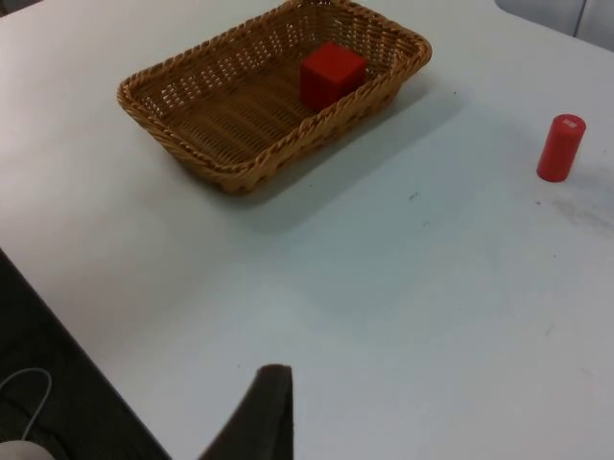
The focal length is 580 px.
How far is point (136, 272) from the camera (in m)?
0.512
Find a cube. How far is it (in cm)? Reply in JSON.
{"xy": [331, 73], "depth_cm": 58.5}
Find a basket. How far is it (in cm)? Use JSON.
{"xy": [222, 172], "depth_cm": 50.6}
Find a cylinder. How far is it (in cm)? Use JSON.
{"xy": [561, 148], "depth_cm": 53.1}
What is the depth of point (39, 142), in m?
0.639
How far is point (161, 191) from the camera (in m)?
0.578
